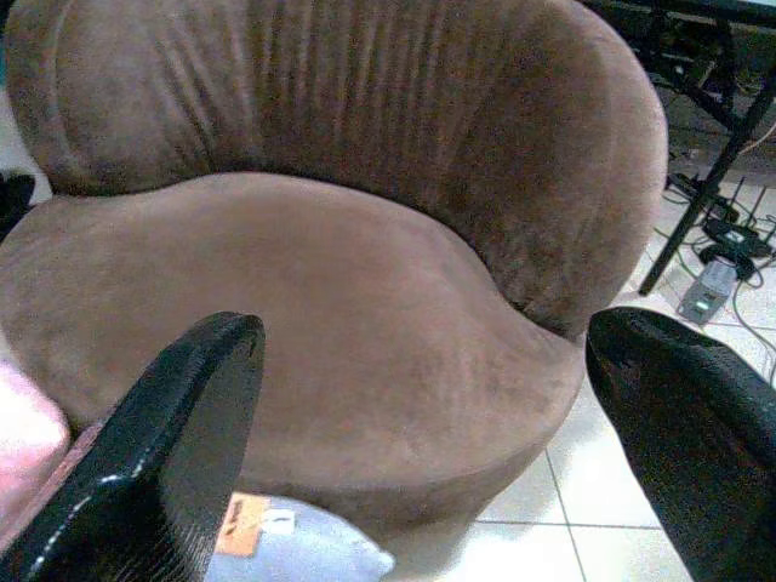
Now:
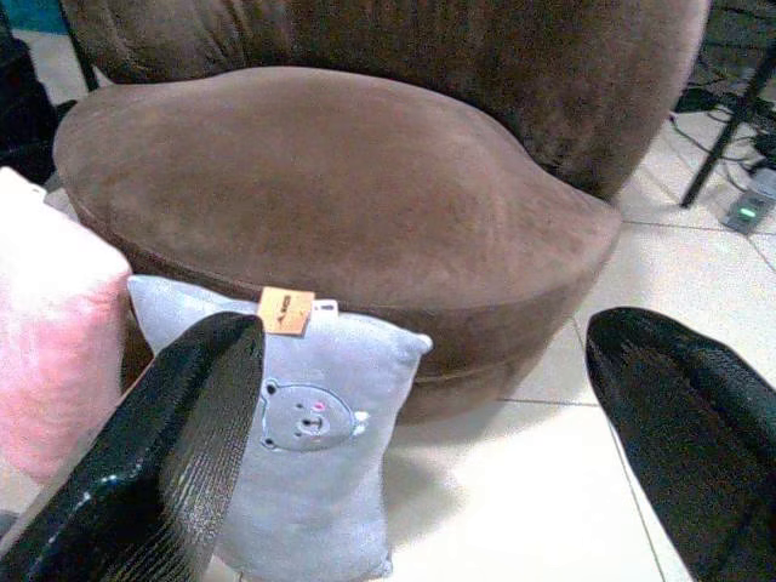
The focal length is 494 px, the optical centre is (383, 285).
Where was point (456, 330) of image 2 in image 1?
[419, 500]
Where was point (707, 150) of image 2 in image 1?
[664, 235]
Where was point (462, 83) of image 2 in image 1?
[430, 202]
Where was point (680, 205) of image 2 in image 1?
[639, 292]
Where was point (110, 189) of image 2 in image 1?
[50, 345]
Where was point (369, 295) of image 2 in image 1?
[328, 477]
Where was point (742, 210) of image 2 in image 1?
[697, 303]
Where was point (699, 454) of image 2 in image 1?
on the gripper
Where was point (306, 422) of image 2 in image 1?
out of view
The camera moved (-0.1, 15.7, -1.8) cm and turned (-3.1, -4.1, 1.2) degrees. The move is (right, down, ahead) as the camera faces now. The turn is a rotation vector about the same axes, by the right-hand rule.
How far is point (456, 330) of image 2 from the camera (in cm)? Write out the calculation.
Same point in image 1: (419, 500)
Lens distortion: small
Without the rotation = (419, 500) rotated by (3.1, 4.1, -1.2) degrees = (458, 469)
Shift in y = 469 - 330 = 139 px
Pixels from centre = 469 - 285 = 184 px
Depth = (focal length · move down - pixels from centre · move ahead) / shift = (494 · 15.7 - 184 · (-1.8)) / 139 = (7755.8 - (-331.2)) / 139 = 8087 / 139 = 58.2 cm
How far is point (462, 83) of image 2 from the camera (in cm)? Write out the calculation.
Same point in image 1: (430, 202)
Lens distortion: small
Without the rotation = (430, 202) rotated by (3.1, 4.1, -1.2) degrees = (465, 172)
Shift in y = 172 - 83 = 89 px
Pixels from centre = 172 - 285 = -113 px
Depth = (focal length · move down - pixels from centre · move ahead) / shift = (494 · 15.7 - (-113) · (-1.8)) / 89 = (7755.8 - 203.4) / 89 = 7552.4 / 89 = 84.9 cm
